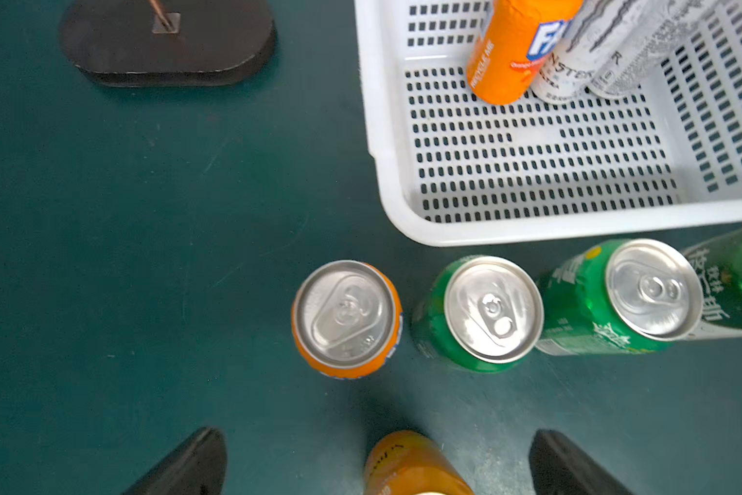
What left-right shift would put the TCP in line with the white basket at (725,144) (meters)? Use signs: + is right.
+0.306
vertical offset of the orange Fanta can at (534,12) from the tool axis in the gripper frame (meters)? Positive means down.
-0.134
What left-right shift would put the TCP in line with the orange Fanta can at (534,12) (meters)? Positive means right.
+0.115
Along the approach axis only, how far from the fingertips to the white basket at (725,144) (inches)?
9.4
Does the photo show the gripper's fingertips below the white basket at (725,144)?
yes
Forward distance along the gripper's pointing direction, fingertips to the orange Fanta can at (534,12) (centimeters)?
23.0
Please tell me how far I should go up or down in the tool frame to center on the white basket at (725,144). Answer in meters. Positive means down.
-0.047
